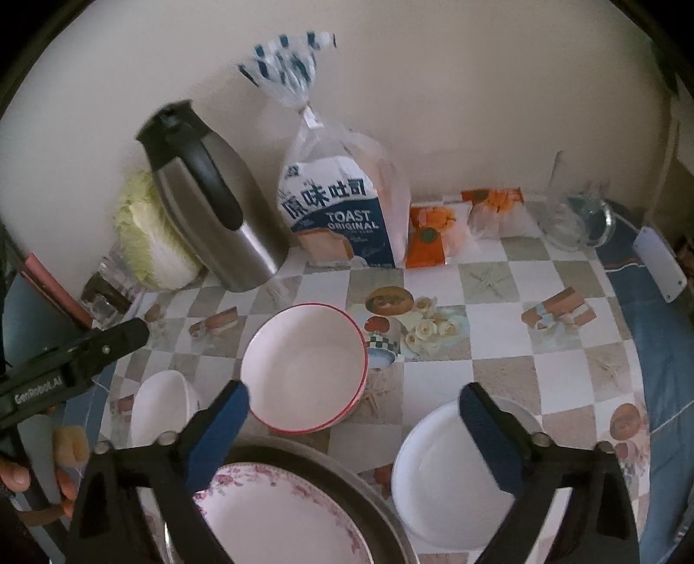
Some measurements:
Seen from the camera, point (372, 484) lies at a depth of 19cm.
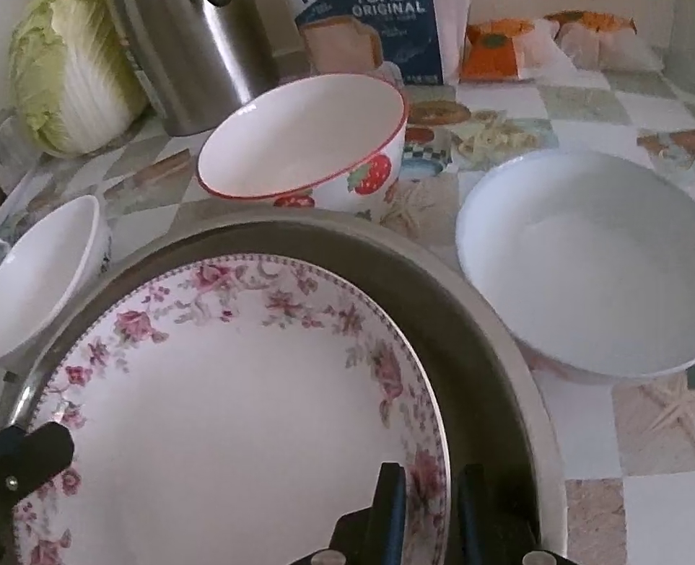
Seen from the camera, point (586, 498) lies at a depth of 14cm.
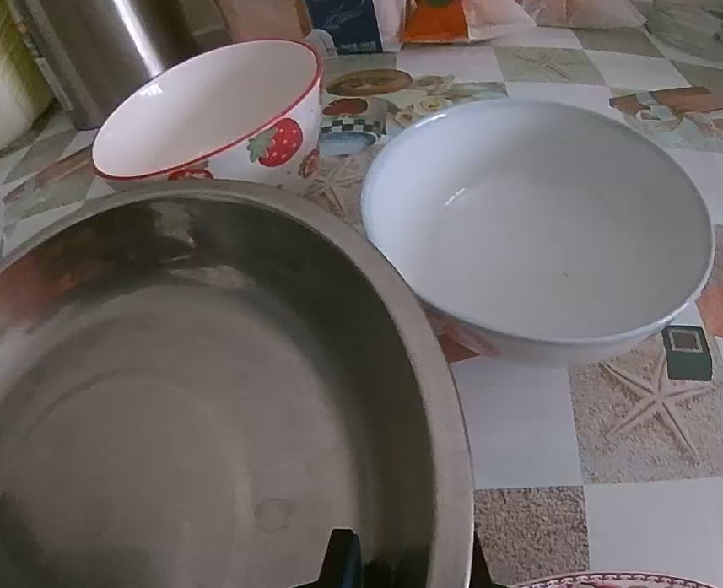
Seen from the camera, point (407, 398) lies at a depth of 12cm.
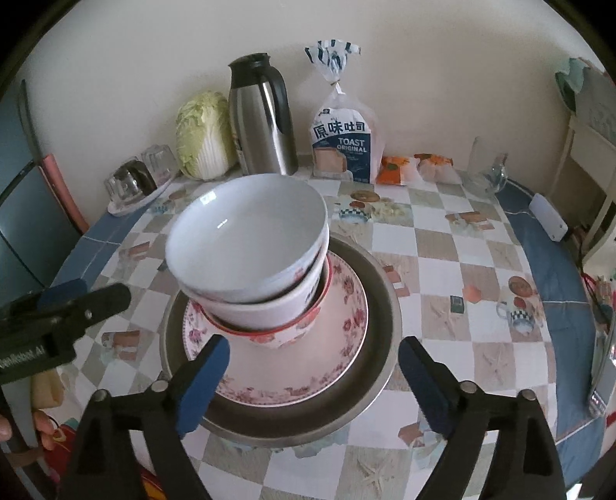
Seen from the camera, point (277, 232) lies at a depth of 17cm.
